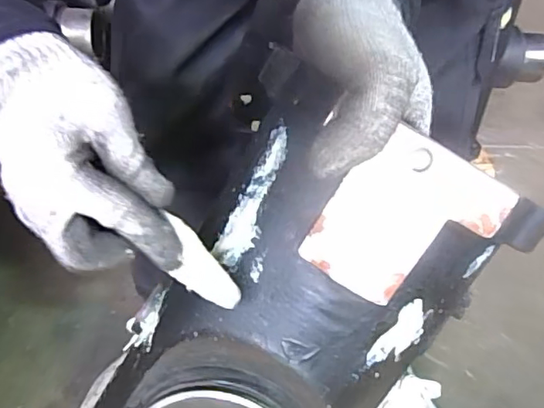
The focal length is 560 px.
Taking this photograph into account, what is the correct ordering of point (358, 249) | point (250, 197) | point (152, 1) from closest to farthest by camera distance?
point (358, 249)
point (250, 197)
point (152, 1)

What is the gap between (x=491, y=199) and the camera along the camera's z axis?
0.891 ft

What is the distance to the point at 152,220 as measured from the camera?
308 millimetres

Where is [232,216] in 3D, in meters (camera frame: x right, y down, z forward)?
(-0.023, 0.007, 0.327)

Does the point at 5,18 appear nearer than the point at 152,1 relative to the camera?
Yes

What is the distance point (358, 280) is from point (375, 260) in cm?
1.4

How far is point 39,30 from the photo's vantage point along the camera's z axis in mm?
314

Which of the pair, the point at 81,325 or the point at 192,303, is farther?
the point at 81,325

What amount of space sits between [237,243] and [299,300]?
0.162 ft

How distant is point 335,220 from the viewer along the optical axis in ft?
0.925

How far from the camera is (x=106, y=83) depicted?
0.311 m

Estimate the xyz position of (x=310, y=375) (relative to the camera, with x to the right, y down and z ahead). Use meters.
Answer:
(0.021, 0.096, 0.311)

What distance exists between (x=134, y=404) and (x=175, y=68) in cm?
32.1

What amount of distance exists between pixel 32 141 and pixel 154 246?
8.7 centimetres

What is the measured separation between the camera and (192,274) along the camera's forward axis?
0.314 metres

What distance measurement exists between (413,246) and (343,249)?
3.6cm

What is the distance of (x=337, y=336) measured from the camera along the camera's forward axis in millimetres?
304

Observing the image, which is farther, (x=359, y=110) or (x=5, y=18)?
(x=5, y=18)

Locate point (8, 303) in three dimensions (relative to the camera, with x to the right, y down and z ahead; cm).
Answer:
(-42.8, 16.2, 90.6)

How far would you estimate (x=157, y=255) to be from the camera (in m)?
0.309

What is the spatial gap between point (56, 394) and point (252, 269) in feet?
1.918

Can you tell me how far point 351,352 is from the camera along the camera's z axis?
309mm

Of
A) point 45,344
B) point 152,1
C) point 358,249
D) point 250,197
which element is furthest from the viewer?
point 45,344
